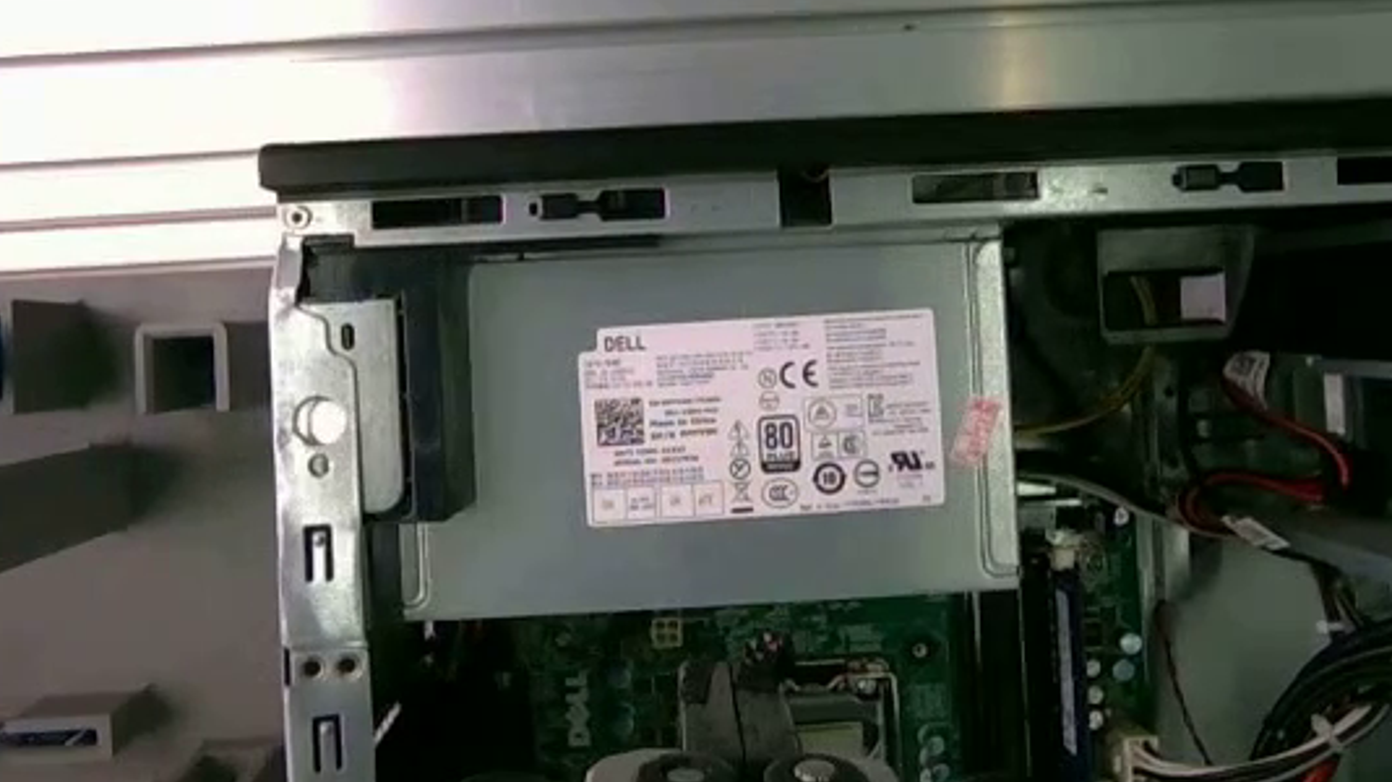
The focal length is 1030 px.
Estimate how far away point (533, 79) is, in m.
0.381
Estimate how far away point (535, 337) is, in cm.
22.1
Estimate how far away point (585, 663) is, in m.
0.357
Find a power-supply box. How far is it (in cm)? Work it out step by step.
Location: (723, 441)
Opposite edges: (472, 437), (1000, 414)
Size in the image = √((1000 - 472)² + (437 - 414)²) = 529 px
Physical size ≈ 11.4 cm
Depth = focal length · physical size / size in the image = 1030 · 11.4 / 529 = 22.2 cm
